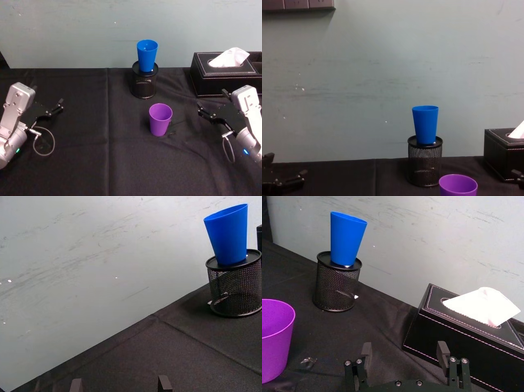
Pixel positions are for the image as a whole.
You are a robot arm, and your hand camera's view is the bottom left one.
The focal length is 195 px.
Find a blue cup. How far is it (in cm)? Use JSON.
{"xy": [228, 232], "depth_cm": 29.9}
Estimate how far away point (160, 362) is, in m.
0.324
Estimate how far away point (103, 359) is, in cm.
38.9
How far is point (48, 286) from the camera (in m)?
0.641
